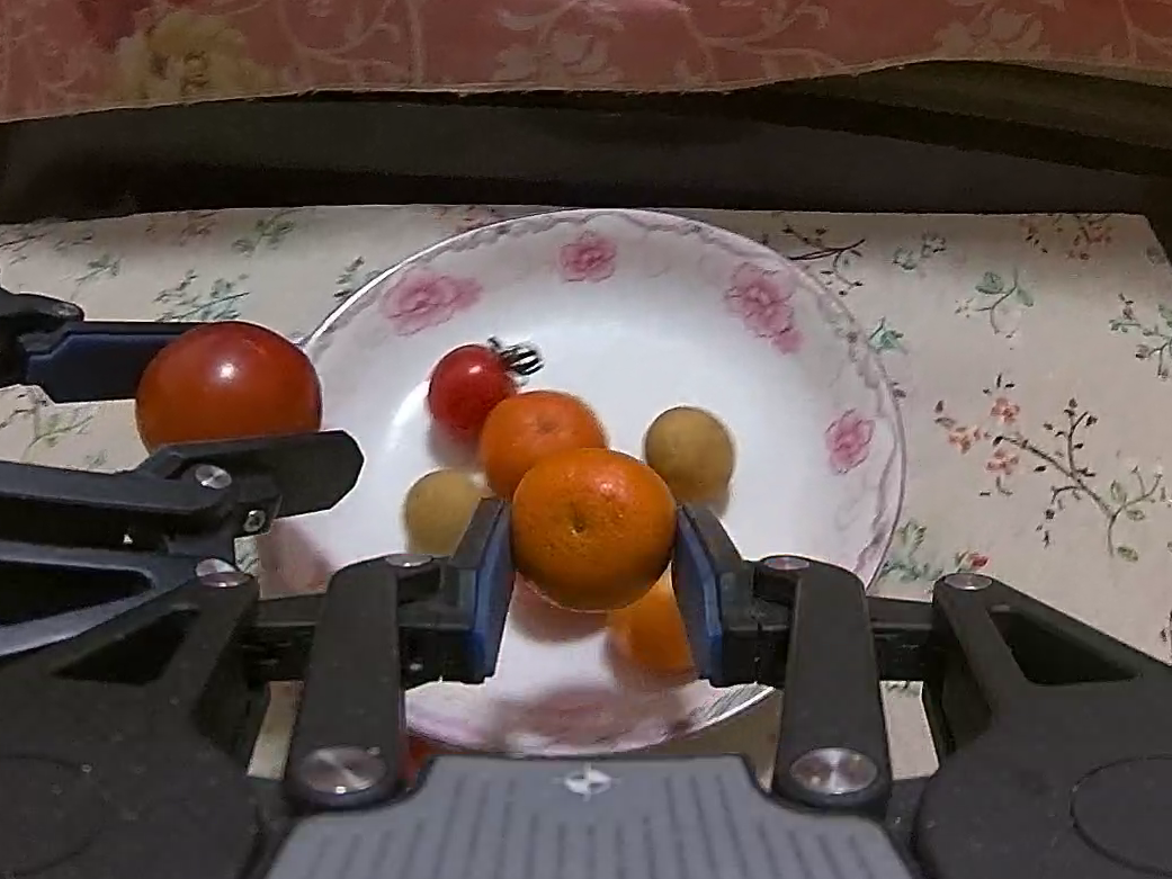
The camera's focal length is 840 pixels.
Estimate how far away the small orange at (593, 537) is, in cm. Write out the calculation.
Actual size ≈ 2.8 cm
Endpoints: (593, 448), (593, 610)
Apparent size = 610 - 448 = 162 px
Distance = focal length × actual size / apparent size = 840 × 2.8 / 162 = 14.5 cm
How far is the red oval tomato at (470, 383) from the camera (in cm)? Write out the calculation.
Actual size ≈ 2.9 cm
Endpoints: (438, 422), (498, 351)
Apparent size = √((498 - 438)² + (422 - 351)²) = 93 px
Distance = focal length × actual size / apparent size = 840 × 2.9 / 93 = 26.2 cm
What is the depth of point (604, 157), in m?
0.323
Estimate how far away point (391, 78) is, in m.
0.317
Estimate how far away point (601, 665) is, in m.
0.205
